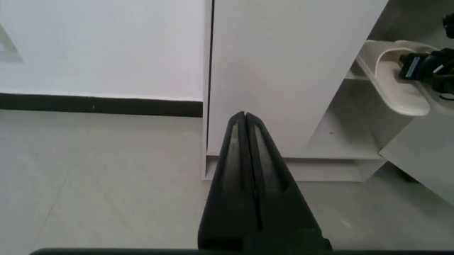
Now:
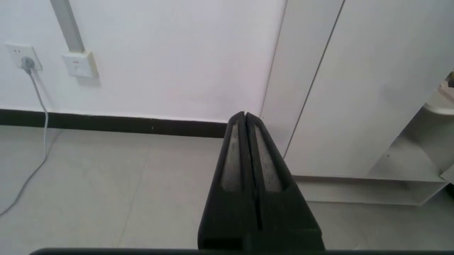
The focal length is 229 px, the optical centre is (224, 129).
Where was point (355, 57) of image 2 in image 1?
[248, 15]
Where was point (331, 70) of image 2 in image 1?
[223, 33]
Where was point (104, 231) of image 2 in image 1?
[23, 215]
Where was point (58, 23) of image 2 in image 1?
out of view
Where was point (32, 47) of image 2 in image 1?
out of view
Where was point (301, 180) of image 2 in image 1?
hidden
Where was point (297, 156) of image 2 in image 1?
[218, 135]
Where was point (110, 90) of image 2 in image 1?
[33, 65]
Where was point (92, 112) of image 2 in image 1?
[21, 90]
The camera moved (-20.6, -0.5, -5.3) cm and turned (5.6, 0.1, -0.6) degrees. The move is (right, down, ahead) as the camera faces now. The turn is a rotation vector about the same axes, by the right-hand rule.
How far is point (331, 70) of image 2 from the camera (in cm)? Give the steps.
In image 1: (223, 33)
Lens distortion: small
With the camera's turn undone = (223, 33) rotated by (-5.6, -0.1, 0.6) degrees = (223, 58)
Parallax in x = 223 − 331 = -108 px
Pixels from centre = 223 − 224 = -1 px
Depth = (focal length × move right − pixels from centre × move ahead) ÷ parallax = (229 × (-20.6) − (-1) × (-5.3)) ÷ (-108) = (-4717.4 − 5.3) ÷ (-108) = -4722.7 ÷ (-108) = 43.7 cm
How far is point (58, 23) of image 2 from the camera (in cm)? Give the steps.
In image 1: out of view, so can't triangulate
Depth ≈ 62.9 cm
